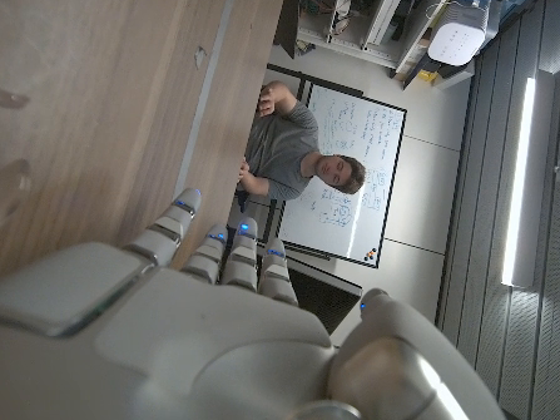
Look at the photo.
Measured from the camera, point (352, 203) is 2.03 metres away.
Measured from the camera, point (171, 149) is 0.23 metres away.
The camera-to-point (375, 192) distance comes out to 2.05 metres.
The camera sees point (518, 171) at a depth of 1.55 metres.
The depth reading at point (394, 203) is 2.28 metres.
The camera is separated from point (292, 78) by 2.26 metres.
